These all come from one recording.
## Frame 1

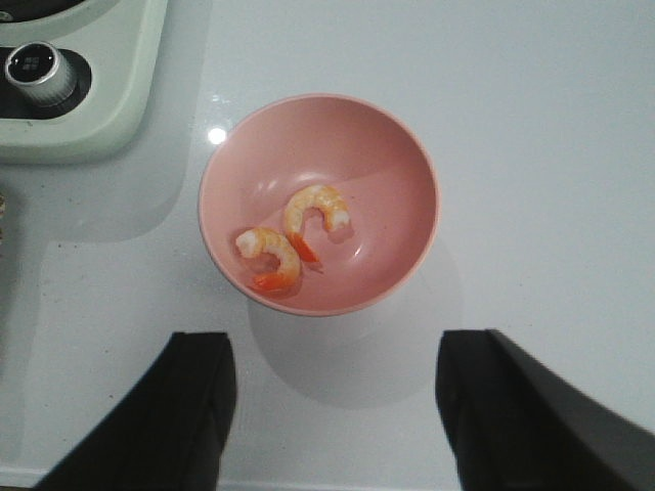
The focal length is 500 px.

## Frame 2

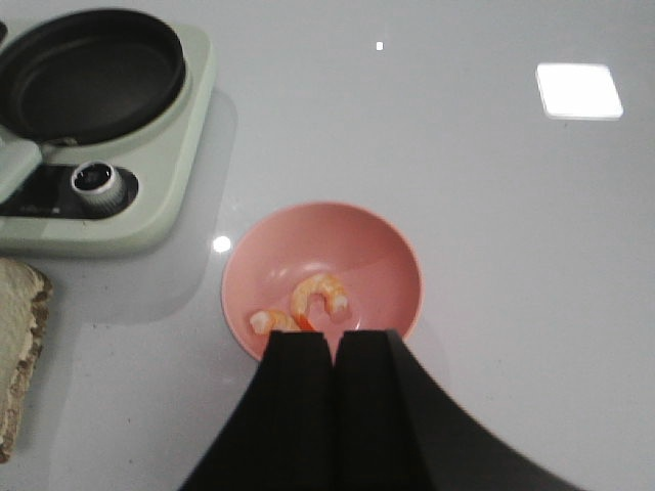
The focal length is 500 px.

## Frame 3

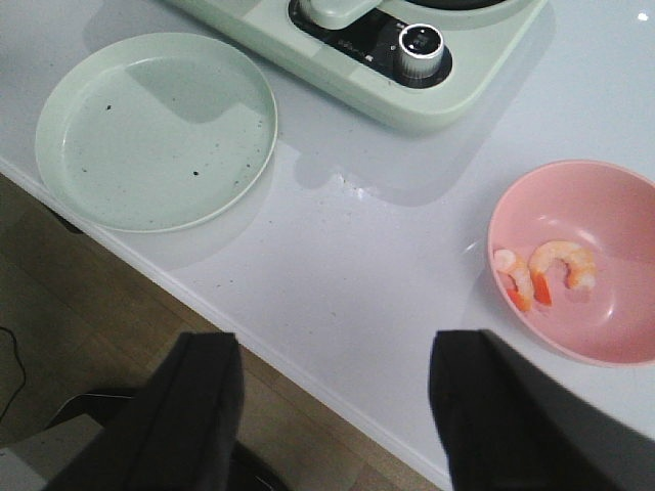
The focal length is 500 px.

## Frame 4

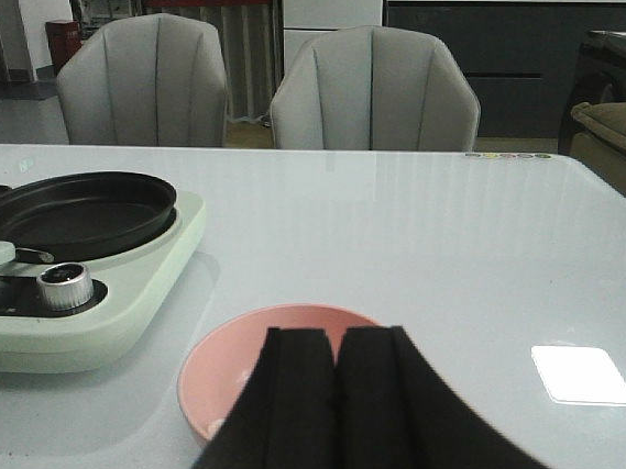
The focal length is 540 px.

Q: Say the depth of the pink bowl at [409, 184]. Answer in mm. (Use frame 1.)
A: 304 mm.
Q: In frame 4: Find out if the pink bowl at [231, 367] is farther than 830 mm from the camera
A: No.
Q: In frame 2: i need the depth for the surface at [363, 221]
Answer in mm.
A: 374 mm.
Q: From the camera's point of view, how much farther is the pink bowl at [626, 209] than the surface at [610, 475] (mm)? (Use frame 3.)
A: 282 mm.
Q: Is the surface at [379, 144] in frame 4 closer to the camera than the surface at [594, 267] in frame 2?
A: No.
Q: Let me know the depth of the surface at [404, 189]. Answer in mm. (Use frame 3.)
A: 398 mm.
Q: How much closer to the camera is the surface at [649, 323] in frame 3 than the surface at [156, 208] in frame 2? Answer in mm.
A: 51 mm.
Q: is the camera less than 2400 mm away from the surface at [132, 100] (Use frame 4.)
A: Yes.
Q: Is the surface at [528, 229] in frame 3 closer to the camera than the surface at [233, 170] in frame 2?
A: Yes.
